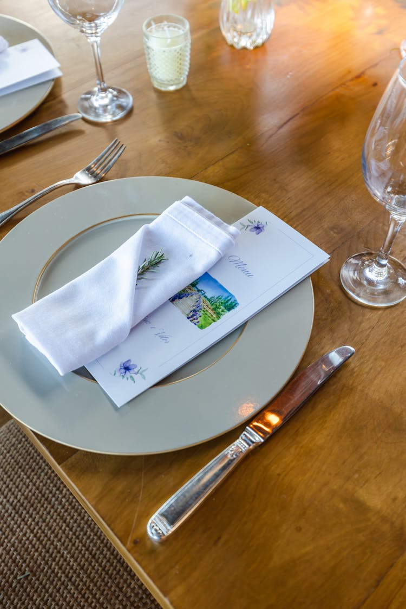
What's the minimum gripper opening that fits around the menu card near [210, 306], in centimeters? Roughly 8.9 cm
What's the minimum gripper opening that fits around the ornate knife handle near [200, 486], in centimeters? Roughly 1.9 cm
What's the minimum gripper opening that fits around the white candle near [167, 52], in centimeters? Roughly 5.2 cm
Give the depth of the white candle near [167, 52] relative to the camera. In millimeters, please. Roughly 935 mm
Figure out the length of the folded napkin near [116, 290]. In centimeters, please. Roughly 20.4 cm
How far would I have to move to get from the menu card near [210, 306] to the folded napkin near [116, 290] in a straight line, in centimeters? Roughly 8.8 cm
